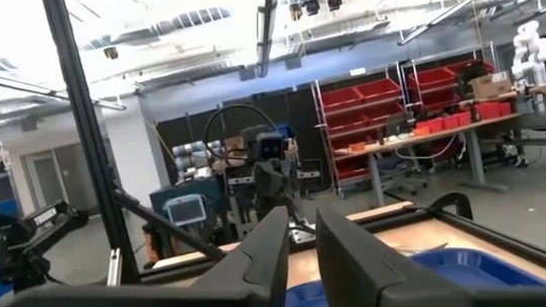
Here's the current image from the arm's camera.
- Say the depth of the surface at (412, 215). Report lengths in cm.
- The surface at (412, 215) sits about 74.9 centimetres away.
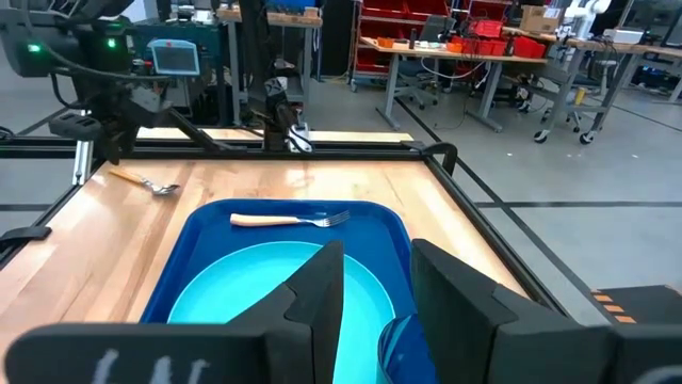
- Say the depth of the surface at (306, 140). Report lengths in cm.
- The surface at (306, 140) sits about 80.8 centimetres away.
